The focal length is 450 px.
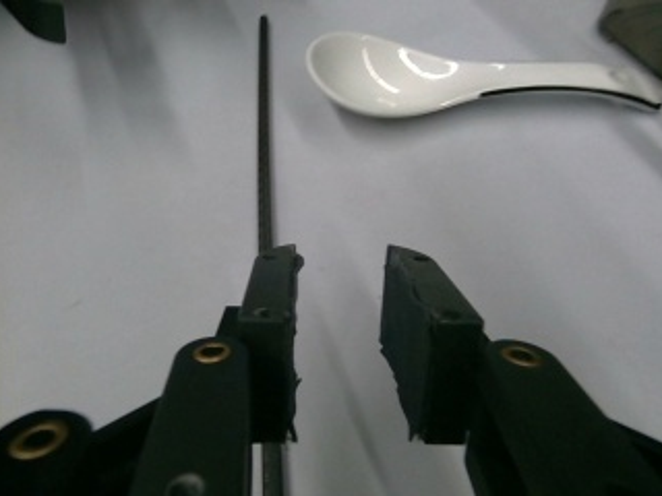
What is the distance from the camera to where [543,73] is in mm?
174

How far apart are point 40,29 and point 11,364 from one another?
0.114m

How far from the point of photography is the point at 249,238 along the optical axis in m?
0.163

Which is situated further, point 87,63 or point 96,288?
point 87,63

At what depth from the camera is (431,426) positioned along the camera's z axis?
7.7 centimetres

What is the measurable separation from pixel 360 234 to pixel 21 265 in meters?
0.130

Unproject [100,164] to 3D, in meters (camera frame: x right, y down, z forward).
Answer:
(-0.099, -0.036, 0.185)

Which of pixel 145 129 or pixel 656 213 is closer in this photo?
pixel 656 213

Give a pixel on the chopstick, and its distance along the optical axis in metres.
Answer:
(265, 125), 0.188 metres

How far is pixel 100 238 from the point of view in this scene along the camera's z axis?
167mm

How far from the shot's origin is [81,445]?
0.174 feet

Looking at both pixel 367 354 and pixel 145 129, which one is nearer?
pixel 367 354

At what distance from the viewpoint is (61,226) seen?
17.1 centimetres

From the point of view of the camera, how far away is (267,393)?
0.074 m

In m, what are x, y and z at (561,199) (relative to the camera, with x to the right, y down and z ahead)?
(0.081, -0.017, 0.164)

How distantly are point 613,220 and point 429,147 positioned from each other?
0.220 feet

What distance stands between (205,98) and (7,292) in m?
0.114

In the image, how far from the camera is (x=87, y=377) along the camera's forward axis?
5.58 inches
